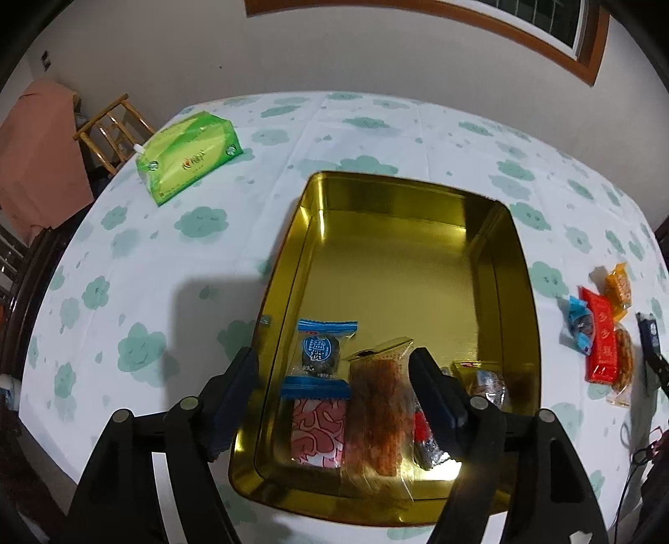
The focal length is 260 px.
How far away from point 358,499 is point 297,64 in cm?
126.3

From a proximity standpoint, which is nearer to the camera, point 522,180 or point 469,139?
point 522,180

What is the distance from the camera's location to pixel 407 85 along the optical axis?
77.3 centimetres

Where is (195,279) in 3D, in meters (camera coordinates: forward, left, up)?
(0.213, 0.127, 0.005)

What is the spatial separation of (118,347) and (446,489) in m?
0.30

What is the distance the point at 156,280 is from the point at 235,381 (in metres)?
0.20

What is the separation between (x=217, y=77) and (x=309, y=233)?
1.24m

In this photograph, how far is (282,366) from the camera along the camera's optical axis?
0.573ft

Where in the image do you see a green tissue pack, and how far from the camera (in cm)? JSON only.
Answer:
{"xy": [190, 155], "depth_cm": 25.1}

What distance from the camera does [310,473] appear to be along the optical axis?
0.14 meters

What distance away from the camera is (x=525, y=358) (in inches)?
5.31

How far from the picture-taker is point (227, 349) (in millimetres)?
183

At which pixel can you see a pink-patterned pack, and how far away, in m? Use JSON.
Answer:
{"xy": [318, 431], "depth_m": 0.131}

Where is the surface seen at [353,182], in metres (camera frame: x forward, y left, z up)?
(0.203, -0.017, 0.085)

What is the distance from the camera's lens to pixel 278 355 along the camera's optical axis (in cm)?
17.6

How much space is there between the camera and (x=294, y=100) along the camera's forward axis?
392 mm

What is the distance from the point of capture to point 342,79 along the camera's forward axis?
81.4cm

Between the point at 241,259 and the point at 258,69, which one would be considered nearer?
the point at 241,259

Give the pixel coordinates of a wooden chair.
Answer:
(109,130)

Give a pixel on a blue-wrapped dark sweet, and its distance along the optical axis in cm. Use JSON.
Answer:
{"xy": [320, 352], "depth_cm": 15.7}

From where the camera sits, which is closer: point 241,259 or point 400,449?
point 400,449

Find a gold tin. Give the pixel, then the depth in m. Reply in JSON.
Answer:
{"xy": [514, 260], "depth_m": 0.167}
